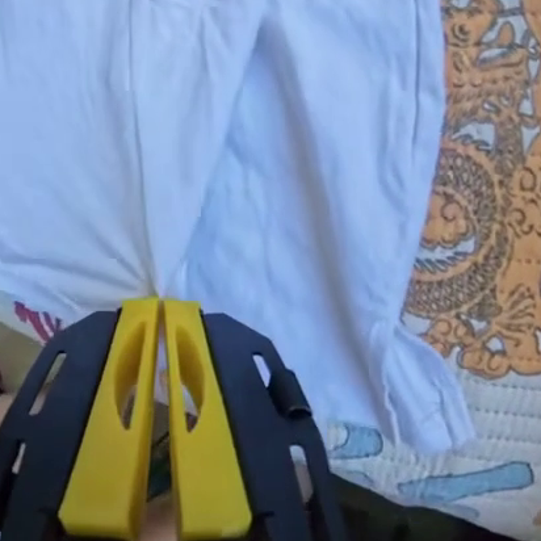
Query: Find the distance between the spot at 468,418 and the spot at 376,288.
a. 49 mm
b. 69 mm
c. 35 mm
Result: b.
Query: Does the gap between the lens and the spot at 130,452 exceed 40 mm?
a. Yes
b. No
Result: a.
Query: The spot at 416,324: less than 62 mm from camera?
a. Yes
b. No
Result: b.
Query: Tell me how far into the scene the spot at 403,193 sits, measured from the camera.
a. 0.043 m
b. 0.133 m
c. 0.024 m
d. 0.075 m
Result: b.
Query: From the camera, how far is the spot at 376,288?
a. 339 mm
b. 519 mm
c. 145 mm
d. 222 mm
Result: c.
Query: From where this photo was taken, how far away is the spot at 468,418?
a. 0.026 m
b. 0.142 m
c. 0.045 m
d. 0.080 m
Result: b.
